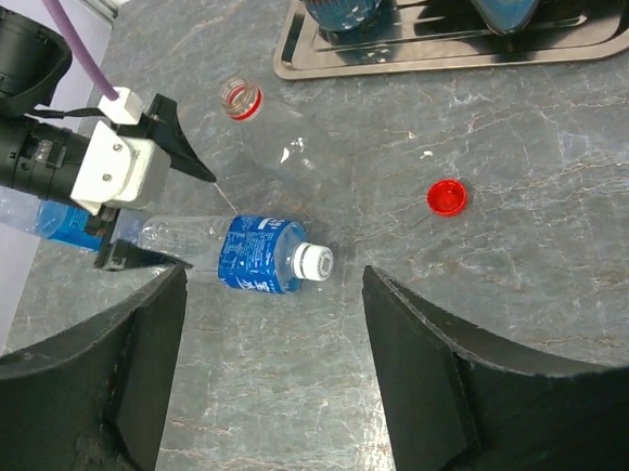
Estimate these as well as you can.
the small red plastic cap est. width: 3.2 cm
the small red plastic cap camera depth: 35.1 cm
